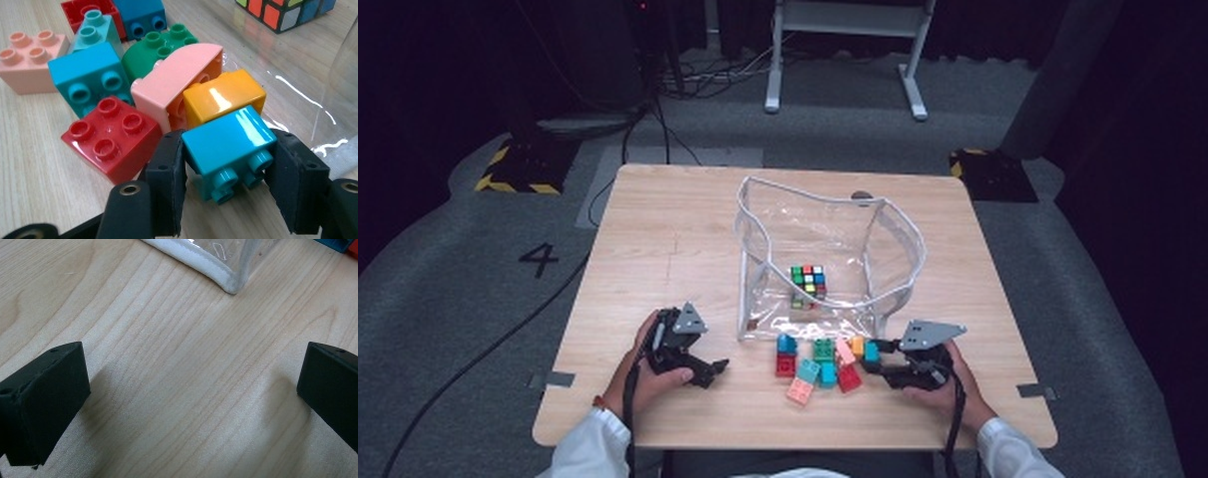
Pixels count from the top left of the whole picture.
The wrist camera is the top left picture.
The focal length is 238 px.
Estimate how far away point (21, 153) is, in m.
0.12
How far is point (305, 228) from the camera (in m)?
0.07
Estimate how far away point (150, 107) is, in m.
0.10
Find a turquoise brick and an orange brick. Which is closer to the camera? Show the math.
Turquoise brick: pixel (228, 143), depth ≈ 7.8 cm
Orange brick: pixel (223, 98), depth ≈ 10.0 cm
Depths: 7.8 < 10.0
Closer: turquoise brick
